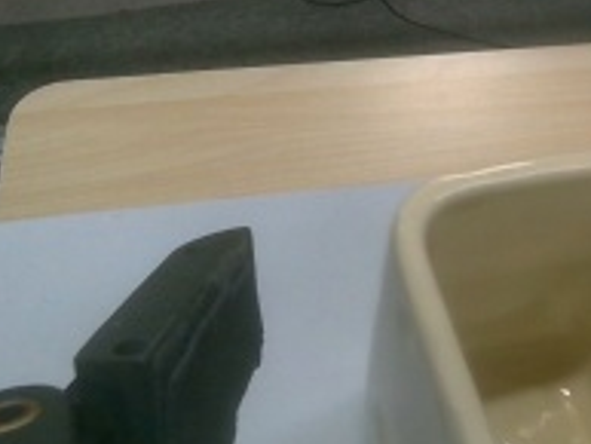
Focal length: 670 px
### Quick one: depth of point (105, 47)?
135 cm

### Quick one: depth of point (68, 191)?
31 cm

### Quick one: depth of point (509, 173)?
14 cm

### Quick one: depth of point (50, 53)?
135 cm

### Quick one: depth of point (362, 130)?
32 cm

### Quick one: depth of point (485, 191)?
14 cm

